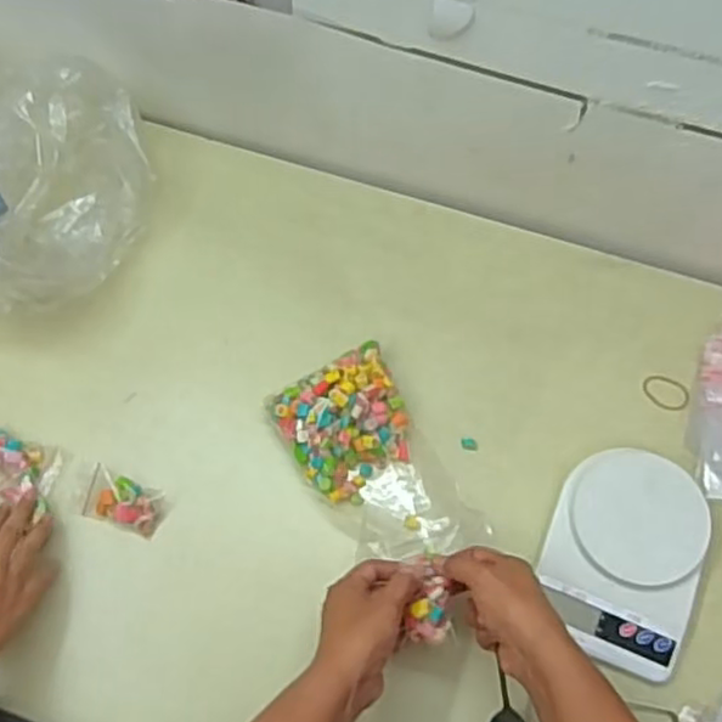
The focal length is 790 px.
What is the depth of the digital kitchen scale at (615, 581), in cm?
66.9
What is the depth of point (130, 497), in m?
0.69
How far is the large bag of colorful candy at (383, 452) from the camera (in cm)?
69.7
